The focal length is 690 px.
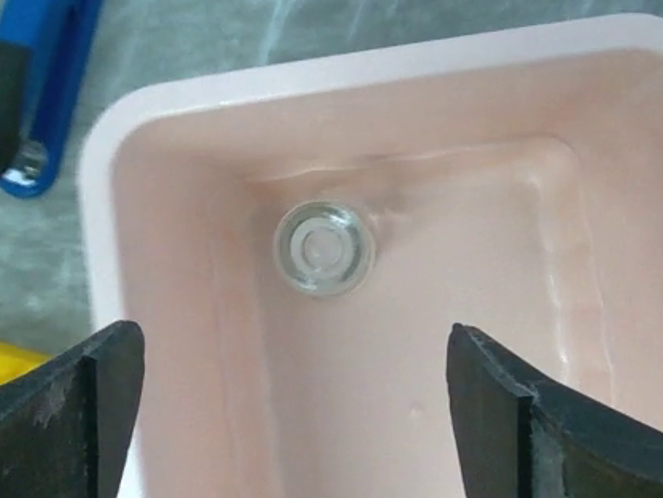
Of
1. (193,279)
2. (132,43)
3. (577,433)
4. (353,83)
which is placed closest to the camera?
(577,433)

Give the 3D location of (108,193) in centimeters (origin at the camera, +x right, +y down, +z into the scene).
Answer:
(-7.5, -1.9, 23.0)

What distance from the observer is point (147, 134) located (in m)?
0.235

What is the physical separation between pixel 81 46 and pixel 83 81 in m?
0.019

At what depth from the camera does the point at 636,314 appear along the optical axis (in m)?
0.288

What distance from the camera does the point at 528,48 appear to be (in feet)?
0.740

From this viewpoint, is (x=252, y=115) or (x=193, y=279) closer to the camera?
(x=252, y=115)

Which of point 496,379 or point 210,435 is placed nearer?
point 496,379

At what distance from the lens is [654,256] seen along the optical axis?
0.265 metres

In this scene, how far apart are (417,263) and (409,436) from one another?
0.090 metres

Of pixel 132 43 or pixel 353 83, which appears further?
pixel 132 43

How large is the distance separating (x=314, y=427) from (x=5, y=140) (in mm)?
211

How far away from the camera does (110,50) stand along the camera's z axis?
0.384 metres

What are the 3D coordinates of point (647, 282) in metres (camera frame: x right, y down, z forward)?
(0.126, 0.013, 0.275)

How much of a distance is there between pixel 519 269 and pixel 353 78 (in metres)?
0.173

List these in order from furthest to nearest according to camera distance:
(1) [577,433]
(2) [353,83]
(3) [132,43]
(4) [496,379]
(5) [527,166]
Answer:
(3) [132,43] → (5) [527,166] → (2) [353,83] → (4) [496,379] → (1) [577,433]

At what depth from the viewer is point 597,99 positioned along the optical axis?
260 millimetres

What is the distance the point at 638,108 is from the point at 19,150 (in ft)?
0.923

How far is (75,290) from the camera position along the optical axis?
379mm

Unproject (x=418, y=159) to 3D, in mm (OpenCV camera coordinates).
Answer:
(42, -43, 336)

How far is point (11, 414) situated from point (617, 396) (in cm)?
29.3

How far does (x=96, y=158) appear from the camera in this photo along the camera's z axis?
0.758 feet

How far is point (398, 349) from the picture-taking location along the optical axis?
36.2 cm
